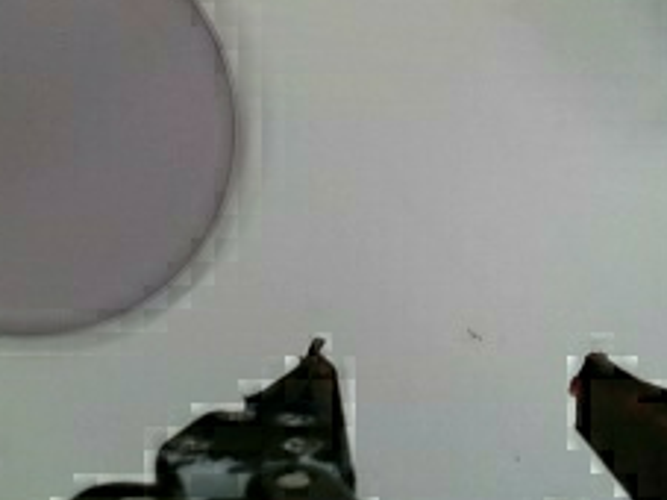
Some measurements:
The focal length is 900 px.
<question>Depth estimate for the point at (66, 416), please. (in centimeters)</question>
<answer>53.0cm</answer>
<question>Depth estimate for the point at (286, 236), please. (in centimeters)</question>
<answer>53.4cm</answer>
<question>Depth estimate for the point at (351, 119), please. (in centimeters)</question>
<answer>53.6cm</answer>
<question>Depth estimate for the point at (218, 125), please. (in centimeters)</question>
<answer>52.5cm</answer>
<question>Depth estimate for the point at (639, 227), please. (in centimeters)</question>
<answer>54.0cm</answer>
